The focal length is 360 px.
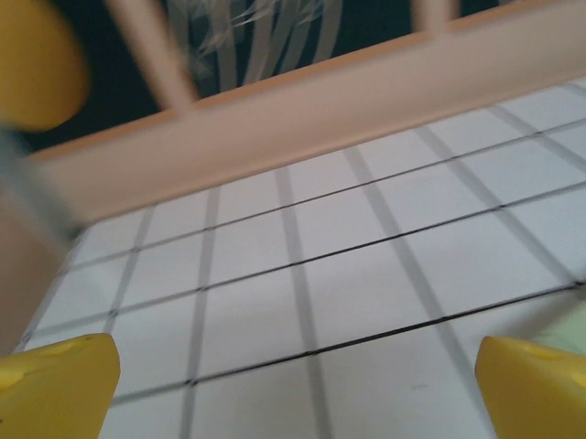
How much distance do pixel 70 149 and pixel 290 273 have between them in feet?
1.27

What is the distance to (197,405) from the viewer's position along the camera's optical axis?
0.27 metres

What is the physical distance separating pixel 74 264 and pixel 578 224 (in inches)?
21.76

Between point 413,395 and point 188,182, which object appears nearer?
point 413,395

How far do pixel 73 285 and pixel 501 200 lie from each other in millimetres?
483

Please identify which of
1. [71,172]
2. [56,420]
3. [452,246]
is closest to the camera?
[56,420]

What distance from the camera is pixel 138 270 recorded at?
421 millimetres

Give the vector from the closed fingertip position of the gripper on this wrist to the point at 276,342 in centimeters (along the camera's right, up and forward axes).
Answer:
(-1.4, -6.4, 20.1)

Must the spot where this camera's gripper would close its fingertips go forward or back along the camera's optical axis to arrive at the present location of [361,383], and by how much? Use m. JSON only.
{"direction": "forward", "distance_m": 0.156}

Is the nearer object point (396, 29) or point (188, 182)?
point (396, 29)

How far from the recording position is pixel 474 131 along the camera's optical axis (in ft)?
1.49

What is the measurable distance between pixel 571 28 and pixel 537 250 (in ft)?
1.23

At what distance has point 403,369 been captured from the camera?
0.25 metres

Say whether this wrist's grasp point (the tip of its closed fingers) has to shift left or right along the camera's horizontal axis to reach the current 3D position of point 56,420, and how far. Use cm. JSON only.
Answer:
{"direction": "left", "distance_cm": 4.9}

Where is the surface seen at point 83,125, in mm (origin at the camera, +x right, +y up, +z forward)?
(-287, 132, 496)

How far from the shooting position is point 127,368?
31.4 cm

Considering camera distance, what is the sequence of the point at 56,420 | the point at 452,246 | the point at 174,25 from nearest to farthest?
1. the point at 56,420
2. the point at 452,246
3. the point at 174,25

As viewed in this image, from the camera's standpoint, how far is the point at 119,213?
0.56m

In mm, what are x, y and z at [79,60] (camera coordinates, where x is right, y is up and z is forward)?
(-265, 201, 448)

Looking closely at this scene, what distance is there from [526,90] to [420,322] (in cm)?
41.2

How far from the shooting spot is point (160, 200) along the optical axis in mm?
544

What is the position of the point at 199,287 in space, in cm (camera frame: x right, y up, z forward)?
(-9.4, -6.8, 37.0)

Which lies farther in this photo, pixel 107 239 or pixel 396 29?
pixel 107 239

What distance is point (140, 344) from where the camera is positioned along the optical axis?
0.33 metres

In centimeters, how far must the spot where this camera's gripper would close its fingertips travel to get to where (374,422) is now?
17.2

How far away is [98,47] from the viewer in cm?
44.1

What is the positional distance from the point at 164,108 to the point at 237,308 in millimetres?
309
